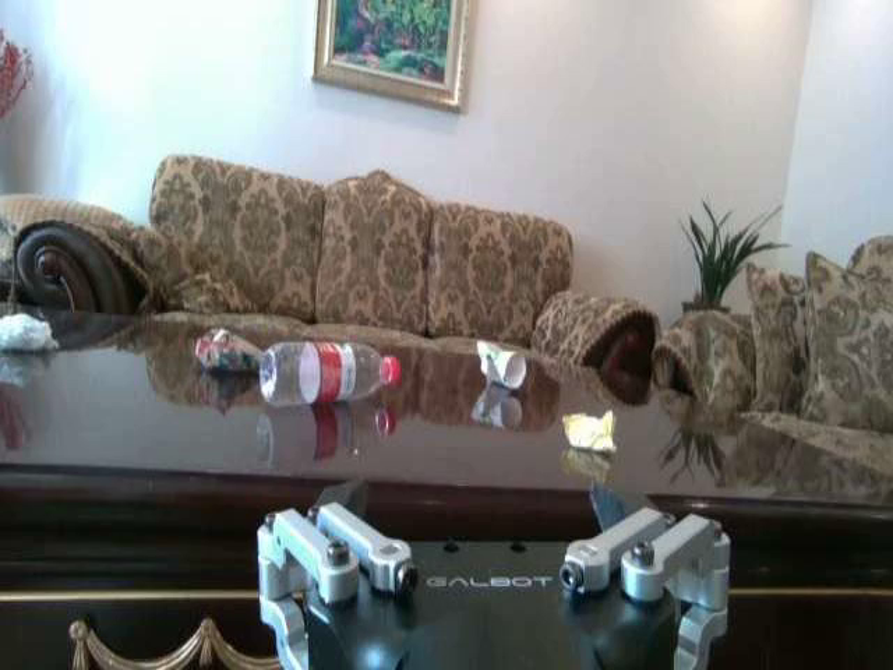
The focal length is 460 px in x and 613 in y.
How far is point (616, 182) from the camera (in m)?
2.785
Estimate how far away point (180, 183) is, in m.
2.084
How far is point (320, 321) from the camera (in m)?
2.158
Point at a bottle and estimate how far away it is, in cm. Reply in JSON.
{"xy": [302, 373], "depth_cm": 61.1}
